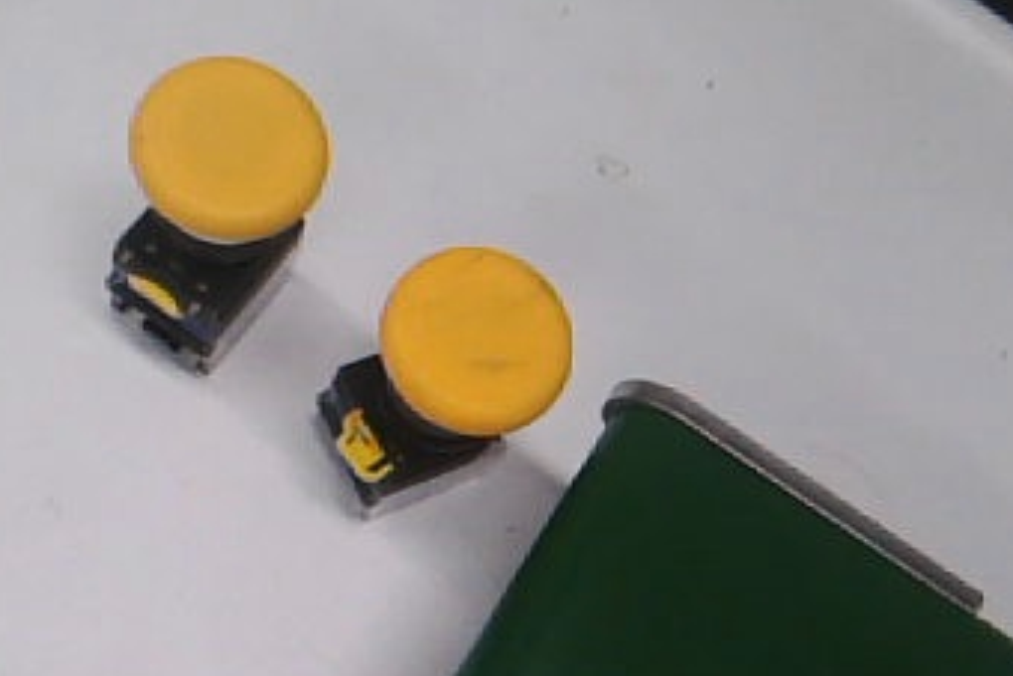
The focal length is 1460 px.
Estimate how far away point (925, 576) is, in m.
0.288
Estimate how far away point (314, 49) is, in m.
0.374
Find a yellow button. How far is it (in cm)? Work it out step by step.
Pixel: (224, 129)
Endpoints: (132, 148), (329, 148)
Span in the image = 329 - 132 = 197 px
True span ~ 3.7 cm
Depth = focal length * true span / span in the image = 1460 * 3.7 / 197 = 27.4 cm
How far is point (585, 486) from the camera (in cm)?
28.5
